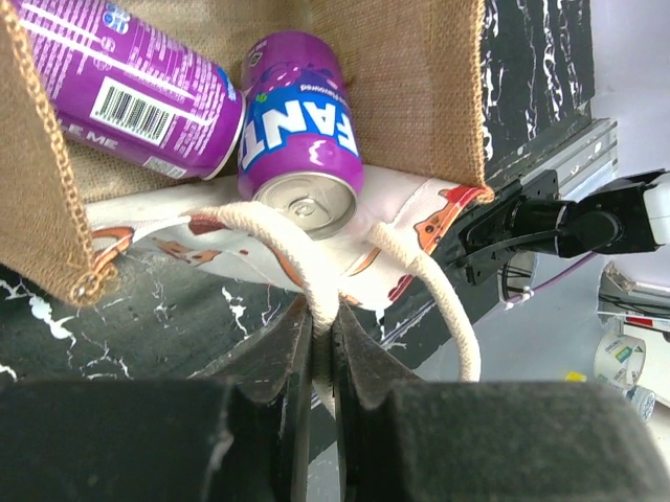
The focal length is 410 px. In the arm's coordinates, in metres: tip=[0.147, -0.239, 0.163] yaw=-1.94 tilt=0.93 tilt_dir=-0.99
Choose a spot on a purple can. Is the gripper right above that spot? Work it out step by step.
Purple can: at (133, 94)
Where the gripper would land: (185, 253)
Error right in the image ≈ -0.040 m
Error up in the image ≈ 0.082 m
Image right, in the arm's axes = (cos(yaw), sin(yaw)) = (cos(-1.94), sin(-1.94)) = (-0.361, -0.933)
Image up, in the arm's axes = (-sin(yaw), cos(yaw)) = (0.933, -0.361)
Move = error right × image right + error up × image up = -0.040 × (-0.361, -0.933) + 0.082 × (0.933, -0.361) = (0.091, 0.008) m
Target = tip + move = (0.147, -0.239) + (0.091, 0.008) = (0.238, -0.231) m
Distance to move = √(0.091² + 0.008²) = 0.091 m
Lined up (within 0.02 m)? 0.091 ≥ 0.02, so no
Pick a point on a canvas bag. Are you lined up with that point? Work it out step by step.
Canvas bag: at (408, 56)
Where the gripper would land: (185, 253)
Error right in the image ≈ 0.081 m
Error up in the image ≈ 0.109 m
Image right, in the arm's axes = (cos(yaw), sin(yaw)) = (cos(-1.94), sin(-1.94)) = (-0.361, -0.933)
Image up, in the arm's axes = (-sin(yaw), cos(yaw)) = (0.933, -0.361)
Move = error right × image right + error up × image up = 0.081 × (-0.361, -0.933) + 0.109 × (0.933, -0.361) = (0.072, -0.115) m
Target = tip + move = (0.147, -0.239) + (0.072, -0.115) = (0.219, -0.354) m
Distance to move = √(0.072² + (-0.115)²) = 0.136 m
Lined up (within 0.02 m)? 0.136 ≥ 0.02, so no
